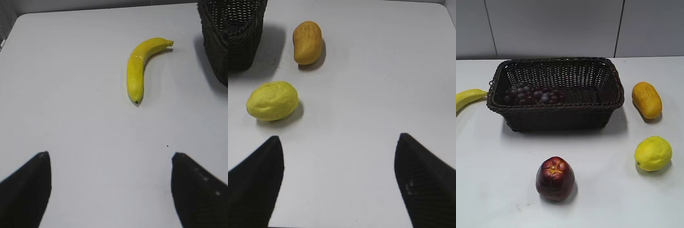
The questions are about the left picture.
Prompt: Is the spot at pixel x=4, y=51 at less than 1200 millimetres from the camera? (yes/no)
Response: Yes.

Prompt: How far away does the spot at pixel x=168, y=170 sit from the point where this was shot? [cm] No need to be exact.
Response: Approximately 35 centimetres.

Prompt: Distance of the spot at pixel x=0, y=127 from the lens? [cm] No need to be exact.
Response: Approximately 41 centimetres.

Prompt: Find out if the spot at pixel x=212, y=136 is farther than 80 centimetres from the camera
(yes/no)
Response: No.

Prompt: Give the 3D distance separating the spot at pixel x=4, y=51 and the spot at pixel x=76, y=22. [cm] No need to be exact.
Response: Approximately 19 centimetres.

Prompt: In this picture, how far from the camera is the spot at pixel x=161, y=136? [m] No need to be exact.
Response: Approximately 0.38 metres.

